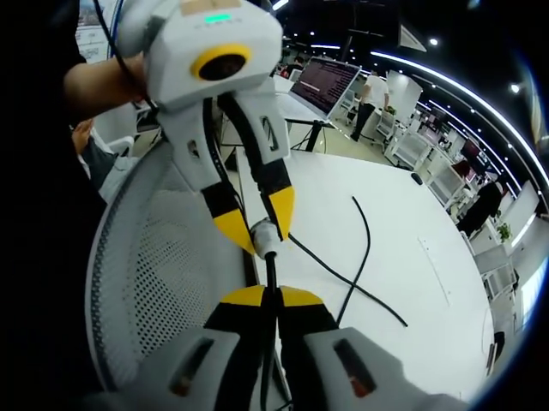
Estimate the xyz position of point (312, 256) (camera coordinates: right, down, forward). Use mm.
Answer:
(78, 99, 355)

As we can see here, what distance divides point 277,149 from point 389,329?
416mm

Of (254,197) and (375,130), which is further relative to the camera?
(375,130)

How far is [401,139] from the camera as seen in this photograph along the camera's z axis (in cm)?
221.9

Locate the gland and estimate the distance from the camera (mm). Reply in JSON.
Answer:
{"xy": [262, 233], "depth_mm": 141}

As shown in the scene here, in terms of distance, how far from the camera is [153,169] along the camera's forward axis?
0.14 metres

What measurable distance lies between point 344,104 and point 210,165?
17.666 ft

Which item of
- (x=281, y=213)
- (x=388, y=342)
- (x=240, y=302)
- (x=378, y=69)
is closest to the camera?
(x=240, y=302)

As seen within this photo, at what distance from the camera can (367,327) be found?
26.7 centimetres

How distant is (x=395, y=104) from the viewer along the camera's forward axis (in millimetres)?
4302

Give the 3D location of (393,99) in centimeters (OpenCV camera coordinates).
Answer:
(395.1, -360.8, 426.5)

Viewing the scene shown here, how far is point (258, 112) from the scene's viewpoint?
0.350 feet

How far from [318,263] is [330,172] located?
0.37 m

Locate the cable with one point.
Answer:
[271,272]

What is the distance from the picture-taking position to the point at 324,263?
35.0cm

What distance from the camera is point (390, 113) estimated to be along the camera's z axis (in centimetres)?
336.7

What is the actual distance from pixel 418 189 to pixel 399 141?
2087mm

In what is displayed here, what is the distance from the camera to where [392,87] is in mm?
4087

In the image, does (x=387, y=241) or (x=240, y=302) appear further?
(x=387, y=241)
